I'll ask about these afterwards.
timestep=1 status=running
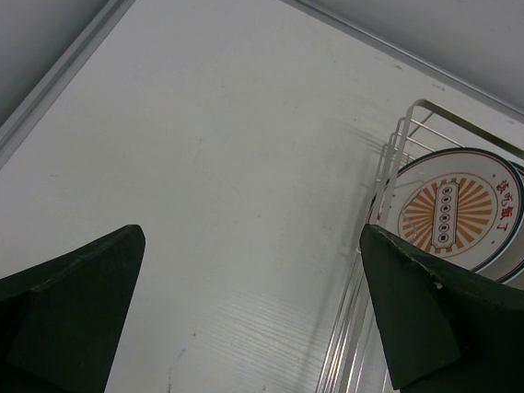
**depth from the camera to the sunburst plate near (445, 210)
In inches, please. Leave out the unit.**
15.5

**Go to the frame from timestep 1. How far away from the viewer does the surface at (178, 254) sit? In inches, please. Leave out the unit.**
15.8

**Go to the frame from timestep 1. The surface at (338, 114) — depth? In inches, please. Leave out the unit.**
20.7

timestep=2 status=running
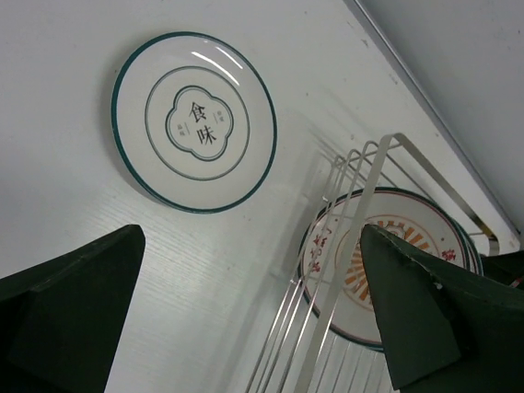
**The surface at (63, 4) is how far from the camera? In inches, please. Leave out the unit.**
11.9

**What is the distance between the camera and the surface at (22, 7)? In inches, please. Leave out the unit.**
11.3

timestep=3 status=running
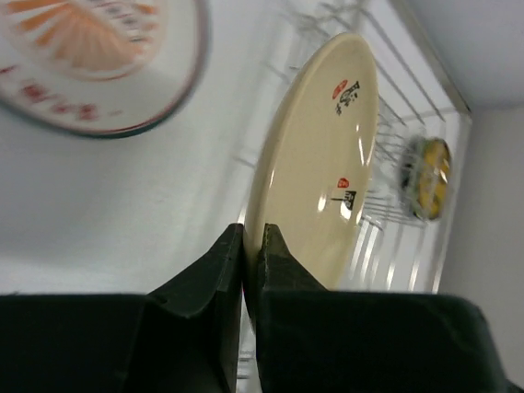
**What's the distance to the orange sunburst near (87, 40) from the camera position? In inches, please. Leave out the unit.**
9.4

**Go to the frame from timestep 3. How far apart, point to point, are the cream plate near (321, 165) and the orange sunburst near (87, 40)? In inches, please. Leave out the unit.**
7.0

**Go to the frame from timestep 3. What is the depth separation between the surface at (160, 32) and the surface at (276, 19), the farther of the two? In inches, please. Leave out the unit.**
3.9

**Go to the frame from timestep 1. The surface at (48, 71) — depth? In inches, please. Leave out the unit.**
18.7

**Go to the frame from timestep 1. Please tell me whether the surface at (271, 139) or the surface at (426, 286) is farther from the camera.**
surface at (271, 139)

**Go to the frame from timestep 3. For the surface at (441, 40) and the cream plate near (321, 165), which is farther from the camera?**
surface at (441, 40)

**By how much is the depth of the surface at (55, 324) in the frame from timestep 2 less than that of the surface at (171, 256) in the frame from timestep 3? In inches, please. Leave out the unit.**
8.9

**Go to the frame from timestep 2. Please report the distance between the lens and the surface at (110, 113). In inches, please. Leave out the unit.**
12.7

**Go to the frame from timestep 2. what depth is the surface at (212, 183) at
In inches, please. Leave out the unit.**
14.8

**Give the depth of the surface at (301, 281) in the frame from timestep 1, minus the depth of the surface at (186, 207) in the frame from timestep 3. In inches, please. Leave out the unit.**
4.0

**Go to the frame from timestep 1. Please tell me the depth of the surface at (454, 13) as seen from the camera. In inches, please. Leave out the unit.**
22.4

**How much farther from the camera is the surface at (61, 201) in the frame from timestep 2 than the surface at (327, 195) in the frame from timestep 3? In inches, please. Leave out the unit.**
3.3

